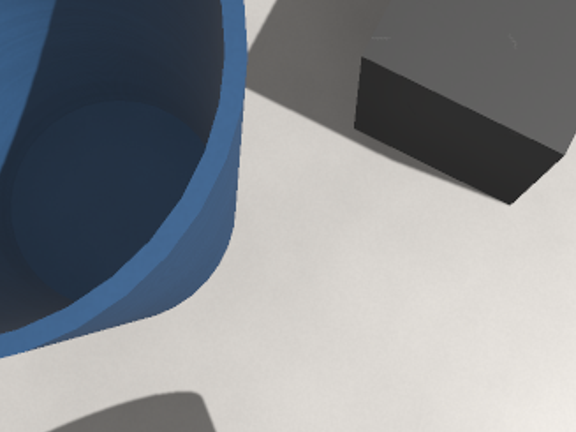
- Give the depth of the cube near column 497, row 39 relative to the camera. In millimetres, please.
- Approximately 151 mm.
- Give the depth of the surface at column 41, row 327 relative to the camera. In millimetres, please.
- Approximately 95 mm.
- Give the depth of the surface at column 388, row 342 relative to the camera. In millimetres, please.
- Approximately 182 mm.
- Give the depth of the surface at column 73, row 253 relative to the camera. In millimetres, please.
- Approximately 187 mm.
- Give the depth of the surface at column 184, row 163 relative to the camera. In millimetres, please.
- Approximately 190 mm.
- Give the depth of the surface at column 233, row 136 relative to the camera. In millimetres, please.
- Approximately 99 mm.
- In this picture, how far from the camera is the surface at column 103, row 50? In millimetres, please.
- Approximately 173 mm.
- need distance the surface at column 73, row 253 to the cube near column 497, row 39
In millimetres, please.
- Approximately 110 mm.
